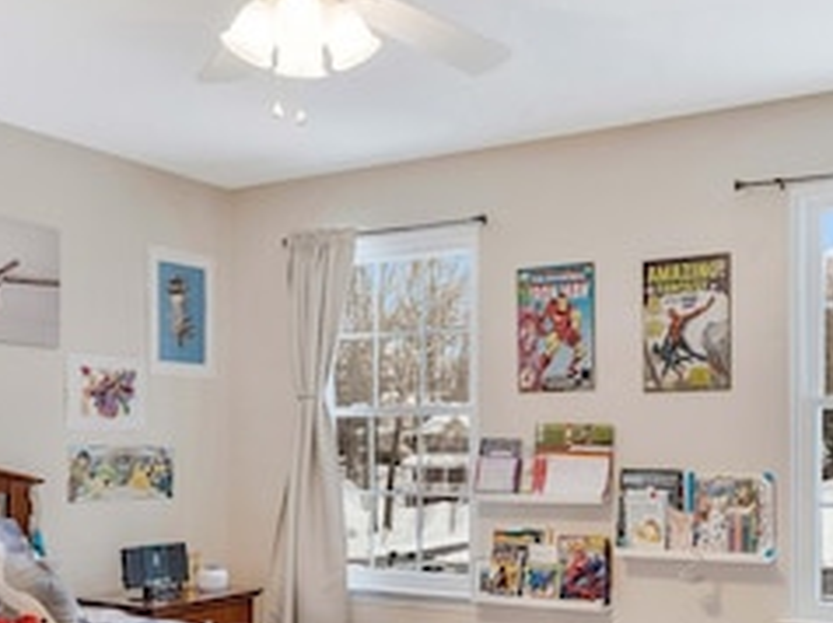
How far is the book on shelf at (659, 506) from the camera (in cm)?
399.0
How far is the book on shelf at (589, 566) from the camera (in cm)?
412.9
